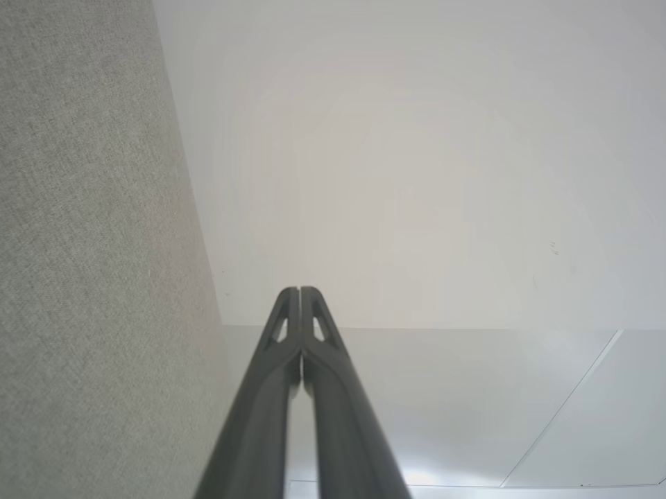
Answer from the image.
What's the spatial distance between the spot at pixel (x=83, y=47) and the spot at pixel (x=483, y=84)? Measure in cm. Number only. 53.3
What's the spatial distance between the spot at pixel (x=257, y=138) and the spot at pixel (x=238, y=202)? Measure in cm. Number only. 12.4
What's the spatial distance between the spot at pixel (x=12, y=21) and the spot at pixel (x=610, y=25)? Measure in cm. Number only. 67.5
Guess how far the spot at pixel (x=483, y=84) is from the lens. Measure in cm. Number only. 54.3
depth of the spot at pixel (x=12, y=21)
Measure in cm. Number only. 14.0
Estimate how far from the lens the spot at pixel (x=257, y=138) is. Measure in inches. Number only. 22.2
